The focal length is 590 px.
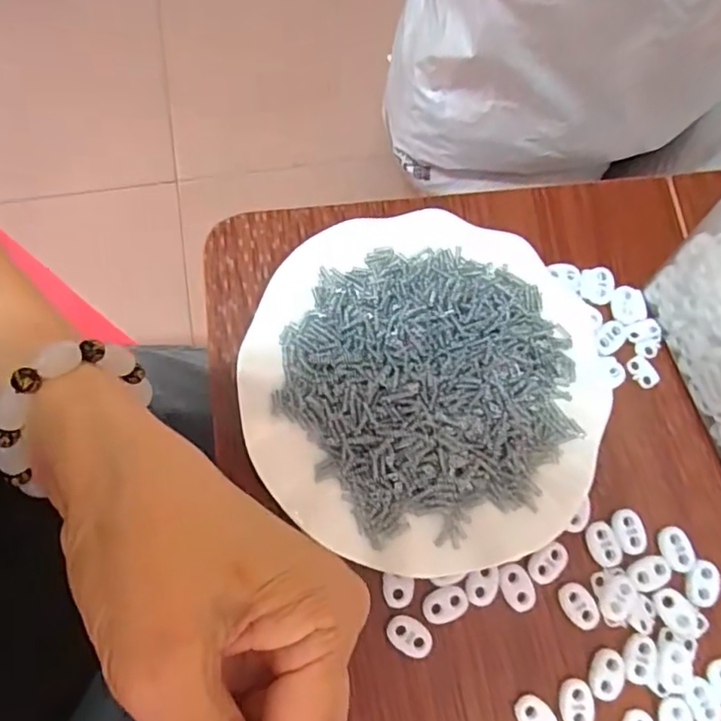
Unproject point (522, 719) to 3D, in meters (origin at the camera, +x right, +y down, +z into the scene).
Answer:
(0.077, 0.171, 0.283)

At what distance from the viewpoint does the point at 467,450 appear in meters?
0.300

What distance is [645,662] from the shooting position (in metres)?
0.291

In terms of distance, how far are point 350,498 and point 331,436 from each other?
1.27 inches

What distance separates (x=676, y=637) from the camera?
0.295 metres

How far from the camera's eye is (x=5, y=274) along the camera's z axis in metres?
0.228

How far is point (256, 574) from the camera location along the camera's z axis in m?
0.156

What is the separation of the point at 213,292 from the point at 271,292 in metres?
0.046

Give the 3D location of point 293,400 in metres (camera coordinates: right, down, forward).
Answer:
(-0.034, 0.020, 0.304)

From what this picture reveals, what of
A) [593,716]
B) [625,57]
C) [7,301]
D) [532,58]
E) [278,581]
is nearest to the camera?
[278,581]

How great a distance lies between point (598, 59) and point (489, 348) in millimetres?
397

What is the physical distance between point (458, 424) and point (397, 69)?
0.572m

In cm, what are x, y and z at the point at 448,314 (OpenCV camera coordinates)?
(4.7, -2.5, 31.9)

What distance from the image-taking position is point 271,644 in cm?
15.7

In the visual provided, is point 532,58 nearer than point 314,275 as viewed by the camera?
No

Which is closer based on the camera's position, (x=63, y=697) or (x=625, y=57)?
(x=63, y=697)

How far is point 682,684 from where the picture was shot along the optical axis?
11.35 inches

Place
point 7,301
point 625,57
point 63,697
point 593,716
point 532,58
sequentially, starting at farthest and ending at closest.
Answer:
point 532,58 > point 625,57 > point 63,697 > point 593,716 > point 7,301

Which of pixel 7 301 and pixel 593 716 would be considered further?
pixel 593 716

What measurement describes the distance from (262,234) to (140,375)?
161 mm

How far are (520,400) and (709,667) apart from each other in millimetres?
159

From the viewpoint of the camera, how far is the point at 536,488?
0.974ft

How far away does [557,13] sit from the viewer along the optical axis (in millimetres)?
512
